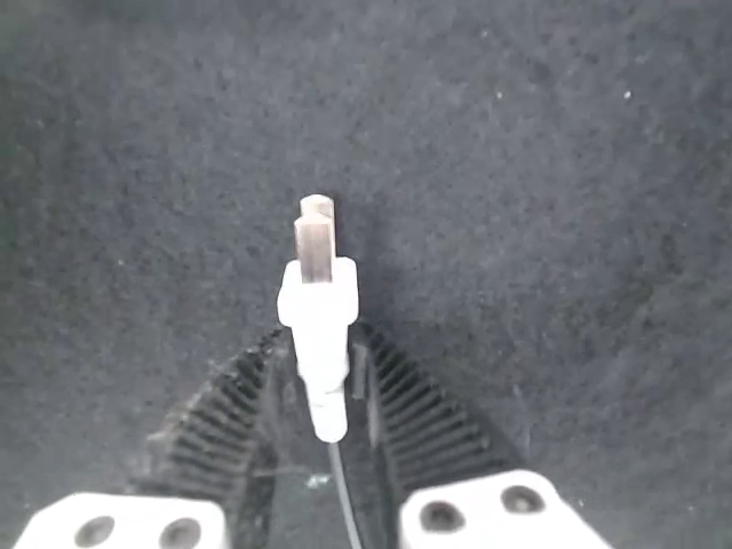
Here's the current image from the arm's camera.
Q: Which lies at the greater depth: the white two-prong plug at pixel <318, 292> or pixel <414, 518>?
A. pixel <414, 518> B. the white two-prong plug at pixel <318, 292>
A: B. the white two-prong plug at pixel <318, 292>
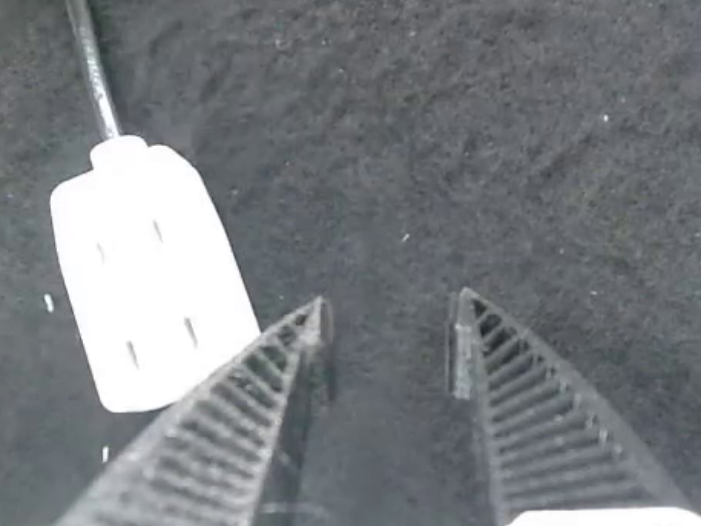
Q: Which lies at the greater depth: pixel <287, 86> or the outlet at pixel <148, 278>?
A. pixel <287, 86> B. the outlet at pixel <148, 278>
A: A. pixel <287, 86>
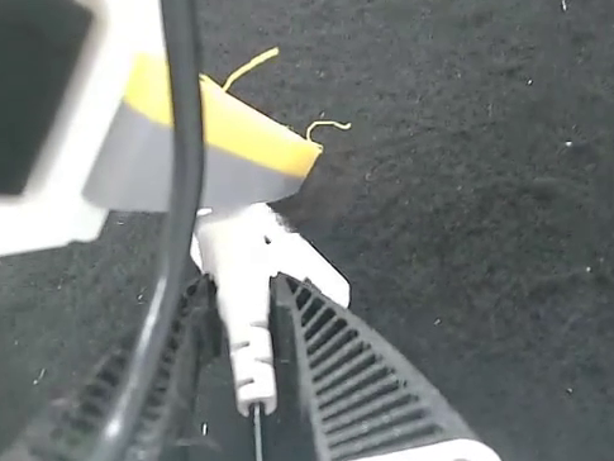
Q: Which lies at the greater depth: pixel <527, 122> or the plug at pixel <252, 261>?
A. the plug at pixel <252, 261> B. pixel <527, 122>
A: B. pixel <527, 122>
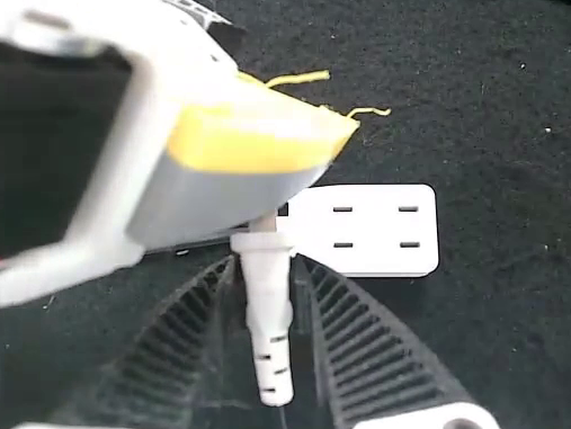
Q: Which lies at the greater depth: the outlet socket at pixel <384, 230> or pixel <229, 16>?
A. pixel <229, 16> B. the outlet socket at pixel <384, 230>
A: A. pixel <229, 16>
